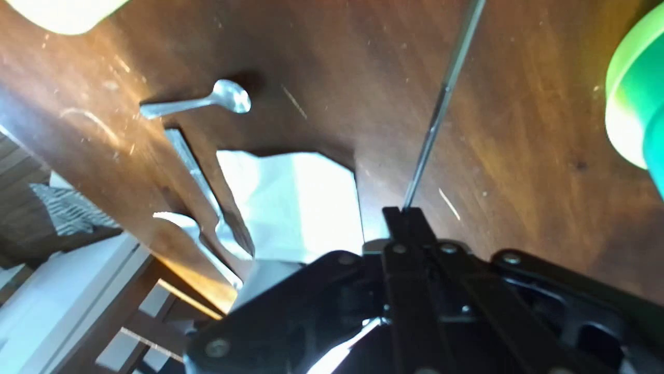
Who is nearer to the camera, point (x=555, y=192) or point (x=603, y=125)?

That would be point (x=603, y=125).

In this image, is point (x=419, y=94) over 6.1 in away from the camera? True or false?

True.

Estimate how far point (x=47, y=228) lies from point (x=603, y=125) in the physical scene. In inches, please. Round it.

Straight line: 106 in.

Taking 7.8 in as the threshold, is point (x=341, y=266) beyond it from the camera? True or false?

False.

